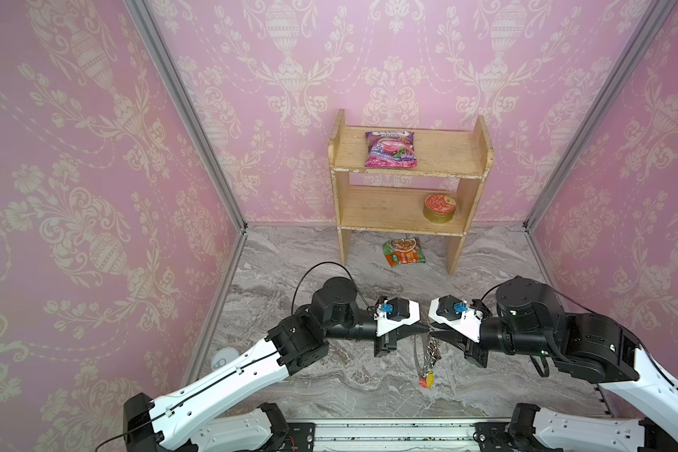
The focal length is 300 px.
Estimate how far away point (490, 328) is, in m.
0.481
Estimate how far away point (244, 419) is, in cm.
59.7
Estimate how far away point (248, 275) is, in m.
1.076
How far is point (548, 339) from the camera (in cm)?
42.6
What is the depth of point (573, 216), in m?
1.023
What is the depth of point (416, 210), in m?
0.982
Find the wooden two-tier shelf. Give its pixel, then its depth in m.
(466, 158), 0.796 m
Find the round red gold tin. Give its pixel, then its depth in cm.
(439, 208), 93.0 cm
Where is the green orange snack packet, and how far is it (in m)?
(399, 250), 1.121 m
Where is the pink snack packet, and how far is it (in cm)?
(385, 149), 76.9 cm
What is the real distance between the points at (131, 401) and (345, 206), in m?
0.729
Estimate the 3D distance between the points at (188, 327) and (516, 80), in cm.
120.4
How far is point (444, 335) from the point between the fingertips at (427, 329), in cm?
5.3
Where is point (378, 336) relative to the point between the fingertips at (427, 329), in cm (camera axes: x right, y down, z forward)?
-9.6, 0.2, -4.2
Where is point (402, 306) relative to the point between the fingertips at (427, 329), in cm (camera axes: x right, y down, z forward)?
-5.9, -6.3, -10.6
